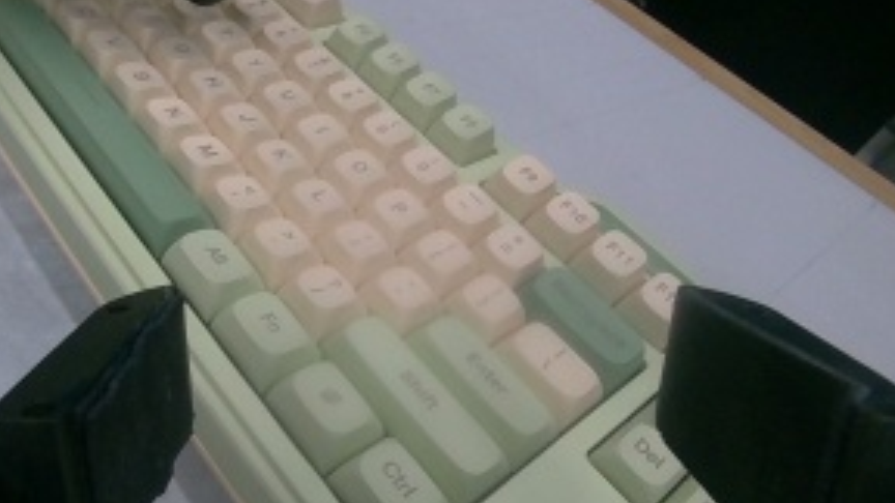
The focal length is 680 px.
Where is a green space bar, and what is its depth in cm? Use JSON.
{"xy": [160, 206], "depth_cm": 17.3}
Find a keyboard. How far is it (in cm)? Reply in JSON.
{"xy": [265, 166], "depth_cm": 19.3}
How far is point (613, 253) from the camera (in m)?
0.198
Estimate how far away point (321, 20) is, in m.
0.255
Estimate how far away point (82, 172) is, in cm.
18.3
